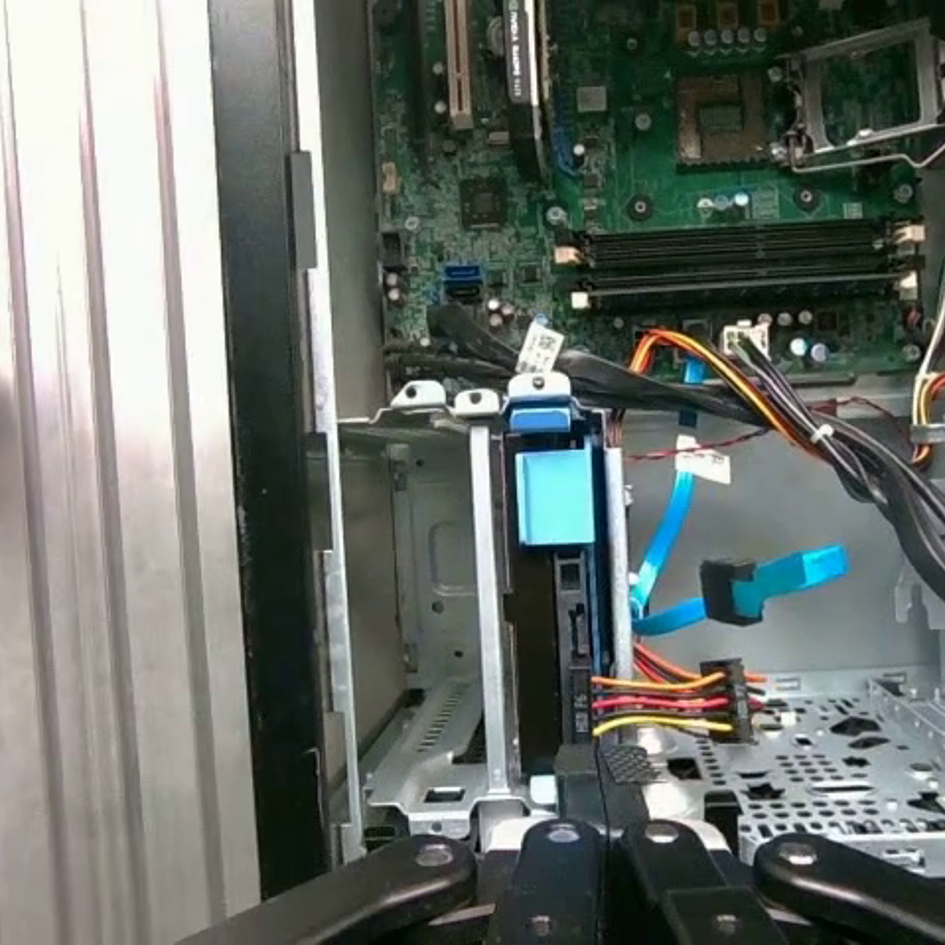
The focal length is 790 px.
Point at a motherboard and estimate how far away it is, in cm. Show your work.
Position in the image: (588, 174)
Endpoints: (379, 190), (916, 190)
Span in pixels = 916 - 379 = 537 px
Real span: about 24.2 cm
Distance from the camera = focal length * real span / span in pixels = 790 * 24.2 / 537 = 35.6 cm
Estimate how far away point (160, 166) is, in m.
0.385
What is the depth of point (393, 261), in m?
0.352
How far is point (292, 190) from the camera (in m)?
0.209
